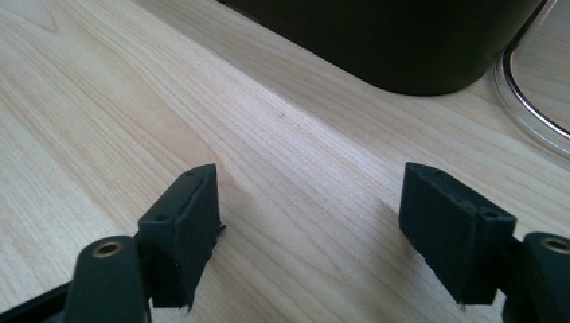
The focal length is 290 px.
I'm trying to tell which is farther from the camera, the surface at [211, 238] or the surface at [281, 57].
The surface at [281, 57], by depth.
Measure the surface at [211, 238] to the surface at [281, 57], straight line.
The distance is about 10.2 cm.
Which one's further back, the surface at [483, 69] or the surface at [526, 14]?
The surface at [483, 69] is the more distant one.
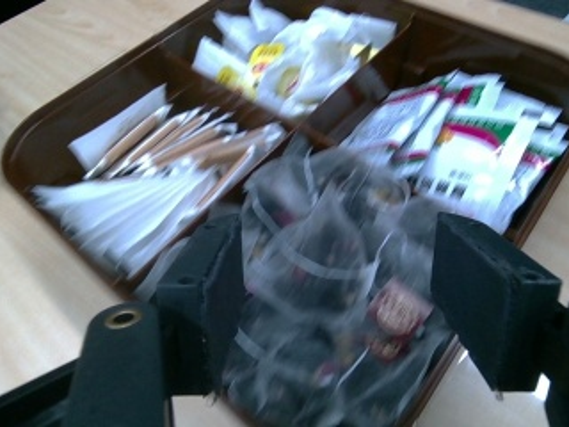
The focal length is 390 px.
I'm trying to tell which is farther from the camera, the surface at [541, 134] or the surface at [18, 91].
The surface at [18, 91], by depth.
Measure the surface at [310, 299] to the surface at [143, 233], straight line.
The distance is about 8.8 cm.
Which one's further back, the surface at [310, 299] or the surface at [345, 128]?
The surface at [345, 128] is the more distant one.
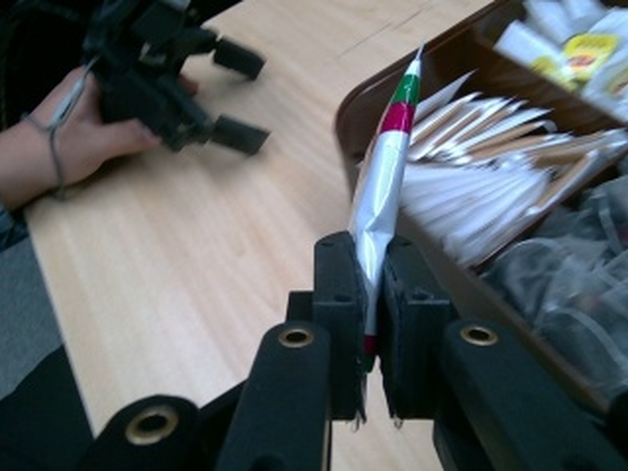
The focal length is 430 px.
I'm trying to tell which is farther from the camera, the surface at [305, 201] or the surface at [444, 136].
The surface at [305, 201], by depth.
Measure the surface at [444, 136] to the surface at [305, 201], straight line.
The distance is about 10.2 cm.
Which one's further back, the surface at [442, 177] or the surface at [10, 250]?
The surface at [10, 250] is the more distant one.
